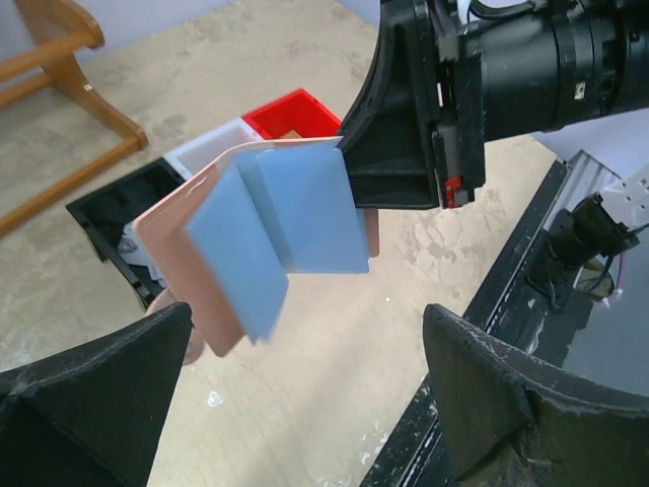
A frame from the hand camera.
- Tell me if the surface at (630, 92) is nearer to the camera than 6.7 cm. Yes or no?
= no
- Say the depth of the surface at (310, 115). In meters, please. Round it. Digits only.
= 0.61
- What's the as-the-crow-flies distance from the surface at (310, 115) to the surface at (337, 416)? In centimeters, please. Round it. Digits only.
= 43
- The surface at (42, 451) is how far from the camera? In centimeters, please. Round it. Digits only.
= 7
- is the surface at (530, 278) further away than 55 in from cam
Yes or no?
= no
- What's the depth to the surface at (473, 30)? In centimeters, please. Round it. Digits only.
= 15
